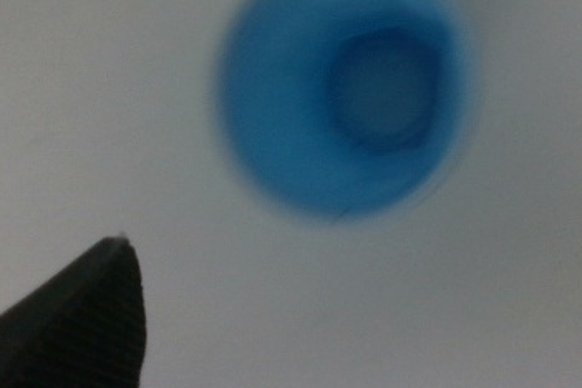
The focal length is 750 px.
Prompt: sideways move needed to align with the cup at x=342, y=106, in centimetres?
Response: left: 0.1 cm

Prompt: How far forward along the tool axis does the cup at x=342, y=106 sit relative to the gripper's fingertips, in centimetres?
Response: 13.8 cm

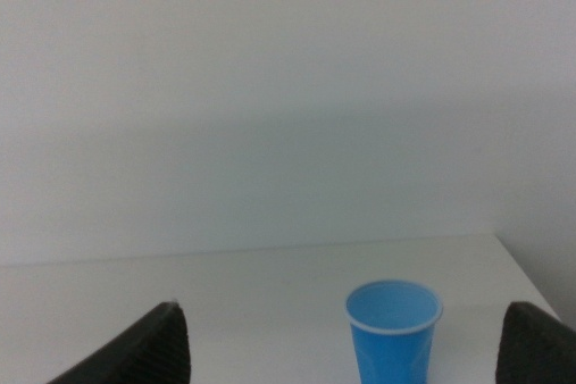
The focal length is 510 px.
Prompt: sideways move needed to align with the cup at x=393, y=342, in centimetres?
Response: right: 4.6 cm

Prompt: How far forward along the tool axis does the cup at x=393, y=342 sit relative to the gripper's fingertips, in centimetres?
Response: 19.4 cm

